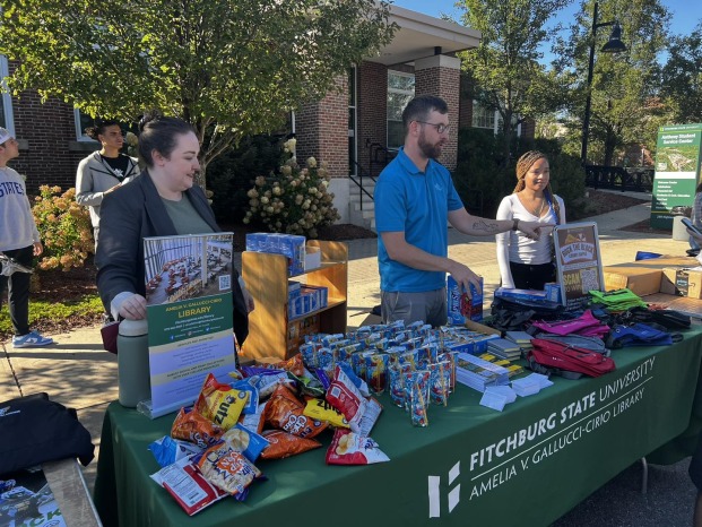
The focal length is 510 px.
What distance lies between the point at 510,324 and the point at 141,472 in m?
2.01

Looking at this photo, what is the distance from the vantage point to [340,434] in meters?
1.64

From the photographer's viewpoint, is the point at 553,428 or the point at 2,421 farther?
the point at 553,428

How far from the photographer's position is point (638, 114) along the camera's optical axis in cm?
2408

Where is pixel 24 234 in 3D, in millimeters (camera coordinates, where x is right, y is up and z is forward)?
(-2967, 262, 4664)

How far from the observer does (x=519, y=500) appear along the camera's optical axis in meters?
2.06

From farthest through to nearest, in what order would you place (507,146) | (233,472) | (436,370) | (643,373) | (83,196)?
1. (507,146)
2. (83,196)
3. (643,373)
4. (436,370)
5. (233,472)

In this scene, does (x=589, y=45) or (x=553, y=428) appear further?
(x=589, y=45)

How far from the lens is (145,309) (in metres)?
1.79

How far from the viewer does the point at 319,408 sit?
5.56 feet

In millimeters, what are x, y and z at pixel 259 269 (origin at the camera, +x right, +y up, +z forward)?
(-740, -50, 4152)

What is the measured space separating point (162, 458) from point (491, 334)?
168cm

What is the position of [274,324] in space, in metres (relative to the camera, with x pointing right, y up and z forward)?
(-0.62, -0.49, 4.13)

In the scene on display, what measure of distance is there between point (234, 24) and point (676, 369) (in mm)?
4435

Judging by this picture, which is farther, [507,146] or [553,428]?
[507,146]

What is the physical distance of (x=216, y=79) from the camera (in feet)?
15.5

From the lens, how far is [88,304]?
21.5 ft

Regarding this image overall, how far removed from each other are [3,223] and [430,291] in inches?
153

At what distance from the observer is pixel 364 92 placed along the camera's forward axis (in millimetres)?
16094

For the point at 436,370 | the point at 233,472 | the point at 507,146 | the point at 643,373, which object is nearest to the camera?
the point at 233,472

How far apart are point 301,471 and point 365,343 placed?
76cm

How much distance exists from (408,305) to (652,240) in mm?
11857

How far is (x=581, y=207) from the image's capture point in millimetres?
16250
